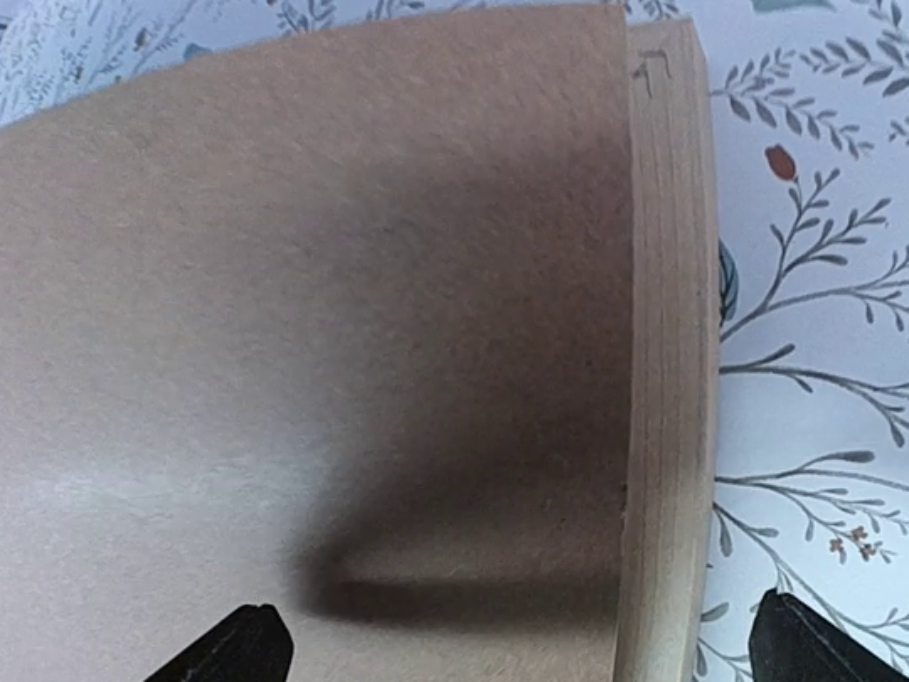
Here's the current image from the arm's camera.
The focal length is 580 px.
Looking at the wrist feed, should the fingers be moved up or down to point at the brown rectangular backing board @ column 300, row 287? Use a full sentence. To point straight at the brown rectangular backing board @ column 300, row 287, the robot's hand shifts in its camera picture up.
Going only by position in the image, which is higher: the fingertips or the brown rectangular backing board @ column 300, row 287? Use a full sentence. The brown rectangular backing board @ column 300, row 287 is higher in the image.
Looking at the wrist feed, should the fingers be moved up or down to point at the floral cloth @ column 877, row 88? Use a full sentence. To point straight at the floral cloth @ column 877, row 88, the robot's hand shifts in its camera picture up.
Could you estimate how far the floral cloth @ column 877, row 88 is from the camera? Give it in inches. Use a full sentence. In camera coordinates, the floral cloth @ column 877, row 88 has a depth of 4.5 inches.
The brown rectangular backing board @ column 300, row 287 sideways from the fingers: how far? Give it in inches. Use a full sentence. Measured sideways from the fingers, the position of the brown rectangular backing board @ column 300, row 287 is 1.5 inches to the left.
